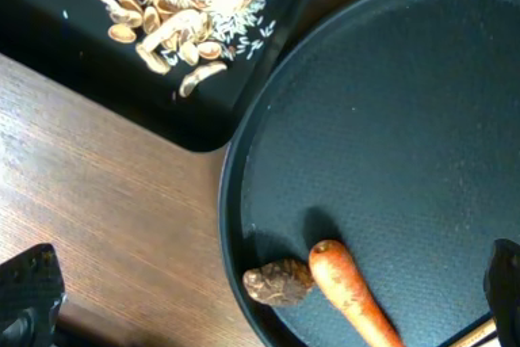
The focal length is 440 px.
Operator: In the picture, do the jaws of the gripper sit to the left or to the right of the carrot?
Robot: left
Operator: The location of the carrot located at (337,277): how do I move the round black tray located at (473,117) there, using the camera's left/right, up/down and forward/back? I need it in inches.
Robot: 4.1 to the left / 4.7 down / 0.2 back
